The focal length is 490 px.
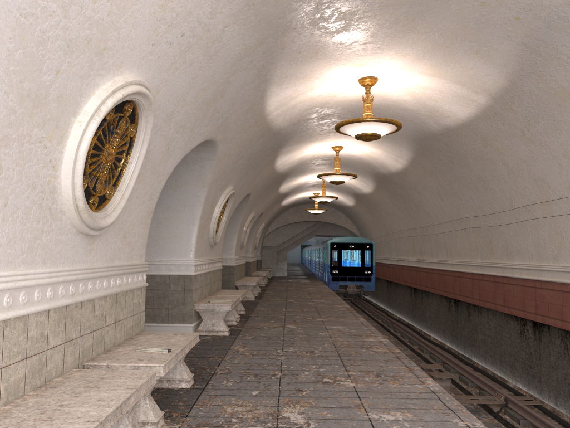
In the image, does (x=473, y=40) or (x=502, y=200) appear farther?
(x=502, y=200)

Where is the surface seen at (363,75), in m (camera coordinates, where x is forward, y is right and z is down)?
(7.36, 1.17, -2.06)

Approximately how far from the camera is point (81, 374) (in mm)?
3371

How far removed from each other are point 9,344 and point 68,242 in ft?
2.87

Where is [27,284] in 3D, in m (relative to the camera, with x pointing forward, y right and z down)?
(2.87, -1.50, 0.41)

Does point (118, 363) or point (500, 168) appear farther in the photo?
point (500, 168)

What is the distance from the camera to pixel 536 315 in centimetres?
804

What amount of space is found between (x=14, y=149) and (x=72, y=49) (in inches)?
25.7

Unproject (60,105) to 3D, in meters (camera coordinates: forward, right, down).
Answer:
(2.92, -1.33, -0.64)

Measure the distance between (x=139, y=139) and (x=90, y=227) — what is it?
0.93 meters

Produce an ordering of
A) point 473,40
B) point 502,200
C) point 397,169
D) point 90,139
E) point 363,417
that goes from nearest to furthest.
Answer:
point 90,139
point 363,417
point 473,40
point 502,200
point 397,169

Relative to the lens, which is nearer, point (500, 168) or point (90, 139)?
point (90, 139)

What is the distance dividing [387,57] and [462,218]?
5485 millimetres

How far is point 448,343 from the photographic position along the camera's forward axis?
12.8 m

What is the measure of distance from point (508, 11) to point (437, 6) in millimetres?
705

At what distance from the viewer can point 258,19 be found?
4.62 meters

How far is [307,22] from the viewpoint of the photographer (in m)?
5.24

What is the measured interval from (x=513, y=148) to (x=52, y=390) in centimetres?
699

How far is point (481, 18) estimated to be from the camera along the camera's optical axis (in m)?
5.31

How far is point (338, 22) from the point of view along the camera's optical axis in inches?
216

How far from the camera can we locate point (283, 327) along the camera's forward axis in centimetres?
899

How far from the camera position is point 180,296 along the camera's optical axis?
26.2ft

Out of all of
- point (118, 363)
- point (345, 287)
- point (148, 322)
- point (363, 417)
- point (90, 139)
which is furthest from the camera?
point (345, 287)
